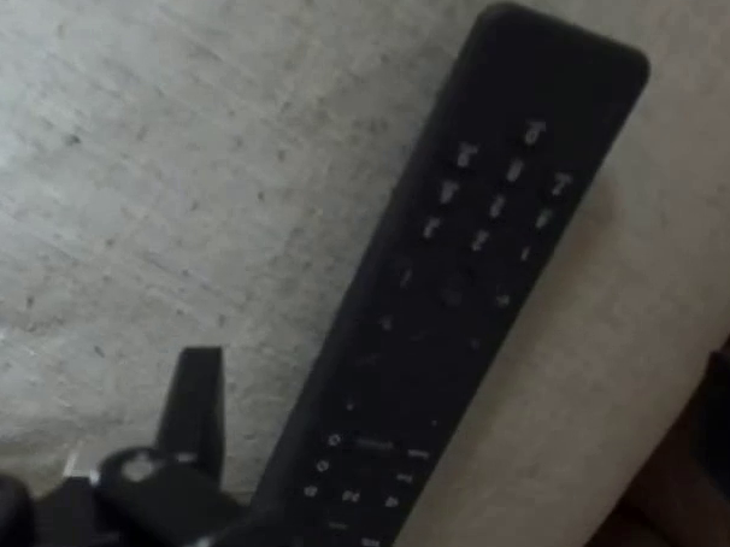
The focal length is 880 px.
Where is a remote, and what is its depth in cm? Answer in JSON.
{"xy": [543, 84], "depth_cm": 20.0}
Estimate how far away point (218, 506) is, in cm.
10.4
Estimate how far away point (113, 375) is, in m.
0.241
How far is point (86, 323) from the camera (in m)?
0.234
